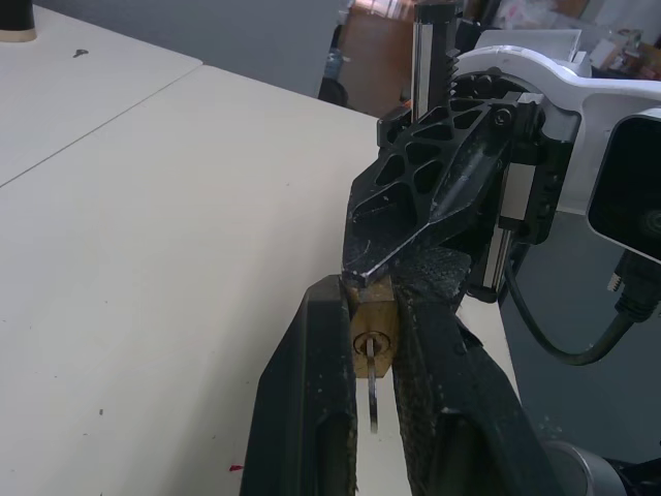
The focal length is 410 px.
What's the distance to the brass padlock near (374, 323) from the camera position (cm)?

8.3 cm

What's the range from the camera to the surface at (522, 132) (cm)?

12.1 cm

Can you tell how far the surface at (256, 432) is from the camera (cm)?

6.0 cm

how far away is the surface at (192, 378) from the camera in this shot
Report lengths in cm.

21.1 cm

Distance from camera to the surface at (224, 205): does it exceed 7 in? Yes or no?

yes

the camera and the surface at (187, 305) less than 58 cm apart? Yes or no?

yes

